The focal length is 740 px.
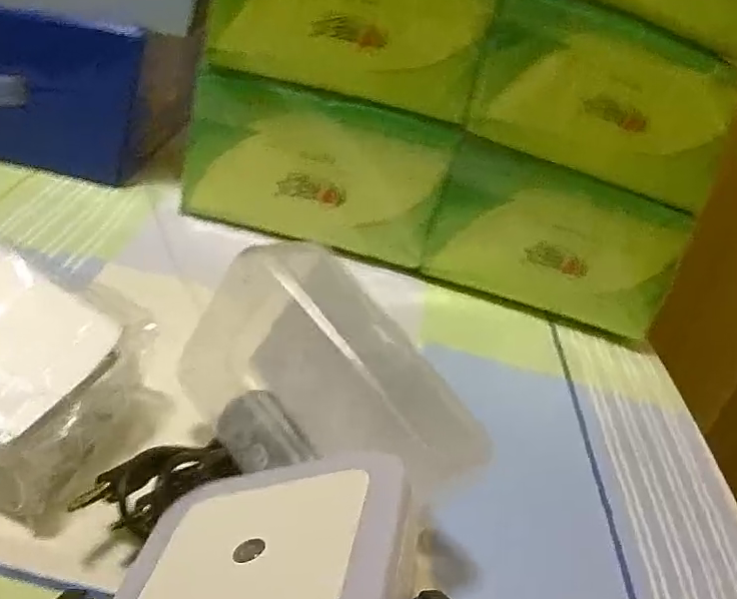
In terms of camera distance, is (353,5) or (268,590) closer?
(268,590)

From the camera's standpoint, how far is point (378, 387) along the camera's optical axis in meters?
0.194

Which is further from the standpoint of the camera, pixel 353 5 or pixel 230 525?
pixel 353 5

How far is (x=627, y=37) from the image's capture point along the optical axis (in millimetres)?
341

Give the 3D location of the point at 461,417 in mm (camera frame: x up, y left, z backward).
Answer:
(-31, -25, -196)

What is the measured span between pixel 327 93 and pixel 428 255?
0.324 ft

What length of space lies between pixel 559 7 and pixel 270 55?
0.468ft

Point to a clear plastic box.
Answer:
[336, 355]

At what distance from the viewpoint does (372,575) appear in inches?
4.74

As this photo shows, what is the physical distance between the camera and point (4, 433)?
0.588 feet

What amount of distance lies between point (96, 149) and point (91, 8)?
8.0 centimetres

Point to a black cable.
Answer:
[146,485]

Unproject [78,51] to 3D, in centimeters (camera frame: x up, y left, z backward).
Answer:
(13.8, 14.8, -36.5)

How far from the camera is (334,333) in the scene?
19.9 centimetres

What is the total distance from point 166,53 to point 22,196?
112 millimetres

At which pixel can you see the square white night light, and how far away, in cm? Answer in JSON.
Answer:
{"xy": [256, 585], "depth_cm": 12.5}

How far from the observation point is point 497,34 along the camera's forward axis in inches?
13.60

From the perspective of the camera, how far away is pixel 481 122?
0.364 meters

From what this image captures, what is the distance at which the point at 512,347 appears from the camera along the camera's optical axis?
36.8cm

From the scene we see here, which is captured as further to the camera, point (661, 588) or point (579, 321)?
point (579, 321)
